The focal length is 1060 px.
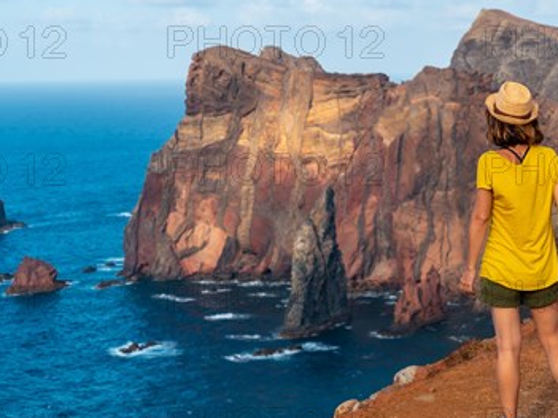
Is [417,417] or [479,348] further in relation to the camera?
[479,348]

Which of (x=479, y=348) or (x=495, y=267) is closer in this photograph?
(x=495, y=267)

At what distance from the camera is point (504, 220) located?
38.3 ft

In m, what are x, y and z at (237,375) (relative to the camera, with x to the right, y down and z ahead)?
(-3.10, 12.57, 79.90)

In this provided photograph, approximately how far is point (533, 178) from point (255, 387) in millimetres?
66903

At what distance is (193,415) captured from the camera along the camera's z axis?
7106 cm

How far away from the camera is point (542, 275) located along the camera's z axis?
11.7 meters

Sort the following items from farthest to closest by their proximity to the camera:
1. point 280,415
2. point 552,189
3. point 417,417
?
1. point 280,415
2. point 417,417
3. point 552,189

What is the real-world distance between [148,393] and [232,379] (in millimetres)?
6605

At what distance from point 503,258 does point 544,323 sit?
0.88 m

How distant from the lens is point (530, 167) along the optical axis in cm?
1158

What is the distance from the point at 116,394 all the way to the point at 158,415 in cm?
610

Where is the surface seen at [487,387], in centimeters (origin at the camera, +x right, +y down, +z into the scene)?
(290, 248, 1465)

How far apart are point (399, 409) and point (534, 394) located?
6.00 feet

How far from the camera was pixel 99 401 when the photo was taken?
74.9 m

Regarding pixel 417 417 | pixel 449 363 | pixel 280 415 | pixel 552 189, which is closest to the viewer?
pixel 552 189

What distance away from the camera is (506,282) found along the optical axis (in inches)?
462

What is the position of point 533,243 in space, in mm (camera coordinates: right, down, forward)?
(2836, 390, 11704)

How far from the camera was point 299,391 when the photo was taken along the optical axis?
75.0 meters

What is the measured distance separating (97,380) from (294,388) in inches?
601

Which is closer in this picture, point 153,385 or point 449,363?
point 449,363

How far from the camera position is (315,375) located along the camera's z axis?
78.8m

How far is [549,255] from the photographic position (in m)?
11.8
